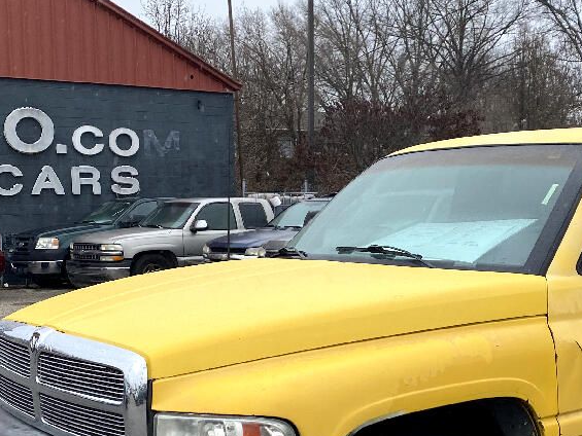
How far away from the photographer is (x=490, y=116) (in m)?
48.3

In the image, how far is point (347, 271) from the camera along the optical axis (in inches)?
141

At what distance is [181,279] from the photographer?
152 inches

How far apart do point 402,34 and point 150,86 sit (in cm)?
2930

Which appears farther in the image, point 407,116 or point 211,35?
point 211,35

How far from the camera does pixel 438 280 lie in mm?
3286

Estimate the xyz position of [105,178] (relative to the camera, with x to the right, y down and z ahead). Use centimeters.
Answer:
(-393, -83, 2120)

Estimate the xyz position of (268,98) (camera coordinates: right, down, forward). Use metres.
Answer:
(-1.02, -5.56, 45.86)

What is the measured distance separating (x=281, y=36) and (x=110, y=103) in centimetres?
2900

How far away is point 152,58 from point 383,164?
17710 millimetres

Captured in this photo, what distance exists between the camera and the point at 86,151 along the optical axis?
68.7ft

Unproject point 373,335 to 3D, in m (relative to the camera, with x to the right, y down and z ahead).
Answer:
(0.25, 0.36, 2.98)

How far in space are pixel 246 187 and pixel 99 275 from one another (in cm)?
2392

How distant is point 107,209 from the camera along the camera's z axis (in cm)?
1923

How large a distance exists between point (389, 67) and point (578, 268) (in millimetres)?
45592

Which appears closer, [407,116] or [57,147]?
[57,147]

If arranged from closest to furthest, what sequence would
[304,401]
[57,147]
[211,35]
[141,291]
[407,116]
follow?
1. [304,401]
2. [141,291]
3. [57,147]
4. [407,116]
5. [211,35]

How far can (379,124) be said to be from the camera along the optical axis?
26.2 metres

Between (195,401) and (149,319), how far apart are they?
17.6 inches

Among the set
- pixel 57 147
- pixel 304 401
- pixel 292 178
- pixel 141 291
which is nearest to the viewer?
pixel 304 401

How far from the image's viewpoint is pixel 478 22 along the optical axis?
4916 cm

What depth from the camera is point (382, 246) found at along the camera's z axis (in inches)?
153

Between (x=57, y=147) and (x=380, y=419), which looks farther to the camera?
(x=57, y=147)
